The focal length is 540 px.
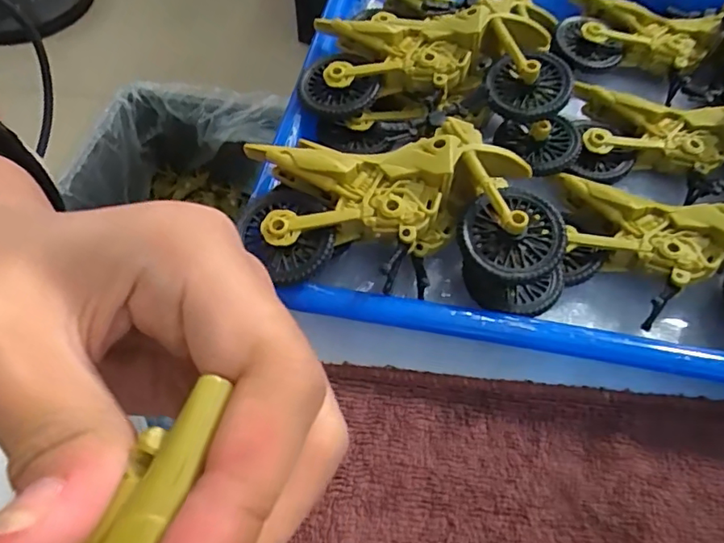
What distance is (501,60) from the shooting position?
9.58 inches

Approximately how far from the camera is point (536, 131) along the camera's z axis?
0.243m

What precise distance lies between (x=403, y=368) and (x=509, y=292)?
0.168ft

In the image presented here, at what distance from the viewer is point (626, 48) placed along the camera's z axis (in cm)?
28.3

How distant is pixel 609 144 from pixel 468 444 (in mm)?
149

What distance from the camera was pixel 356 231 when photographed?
0.662 feet

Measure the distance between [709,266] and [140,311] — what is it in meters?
0.201

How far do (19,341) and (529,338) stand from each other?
0.154 meters

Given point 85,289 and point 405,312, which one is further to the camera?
point 405,312

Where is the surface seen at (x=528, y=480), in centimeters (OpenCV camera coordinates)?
(5.8, 7.3, 19.1)

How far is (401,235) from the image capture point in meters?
0.195

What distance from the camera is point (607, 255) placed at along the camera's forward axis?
0.223 metres

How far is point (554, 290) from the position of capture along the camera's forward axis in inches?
8.24

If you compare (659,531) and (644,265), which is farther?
(644,265)

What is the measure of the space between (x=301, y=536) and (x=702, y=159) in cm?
22.9

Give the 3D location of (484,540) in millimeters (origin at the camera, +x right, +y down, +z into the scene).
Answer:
(41, 89, 181)

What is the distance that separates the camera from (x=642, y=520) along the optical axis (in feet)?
0.595

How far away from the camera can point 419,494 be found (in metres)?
0.188

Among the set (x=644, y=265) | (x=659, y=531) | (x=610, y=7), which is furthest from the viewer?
(x=610, y=7)

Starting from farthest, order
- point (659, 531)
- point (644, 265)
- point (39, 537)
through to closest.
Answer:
point (644, 265) → point (659, 531) → point (39, 537)

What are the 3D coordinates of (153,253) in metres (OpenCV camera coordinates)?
(-0.040, -0.003, 0.103)

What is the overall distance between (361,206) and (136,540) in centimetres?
13.7

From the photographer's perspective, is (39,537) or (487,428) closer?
(39,537)
